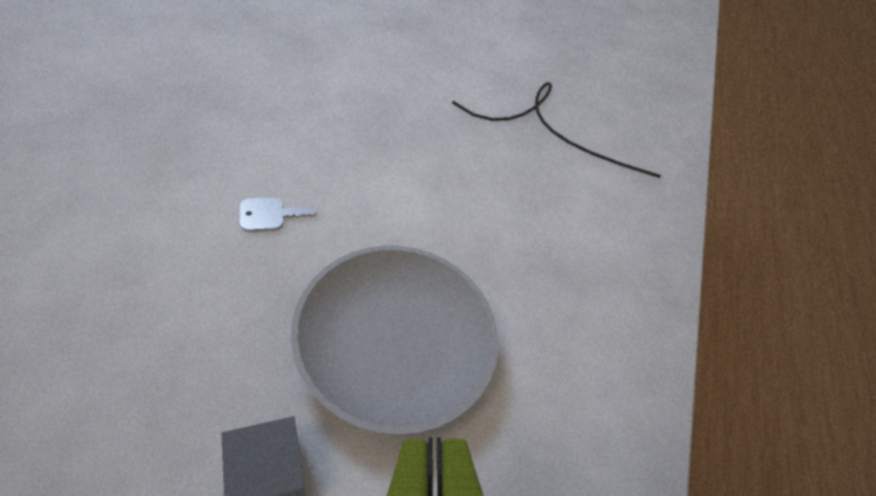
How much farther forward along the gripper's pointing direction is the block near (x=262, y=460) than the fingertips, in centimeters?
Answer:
5.4 cm more.
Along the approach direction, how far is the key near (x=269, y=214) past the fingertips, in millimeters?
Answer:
Close to 163 mm.
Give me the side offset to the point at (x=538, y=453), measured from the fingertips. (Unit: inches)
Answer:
1.9 in to the right.
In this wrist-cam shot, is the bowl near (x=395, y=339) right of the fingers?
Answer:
Nope.
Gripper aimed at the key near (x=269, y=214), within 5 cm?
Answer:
Nope.
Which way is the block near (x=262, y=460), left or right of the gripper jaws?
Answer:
I'm going with left.
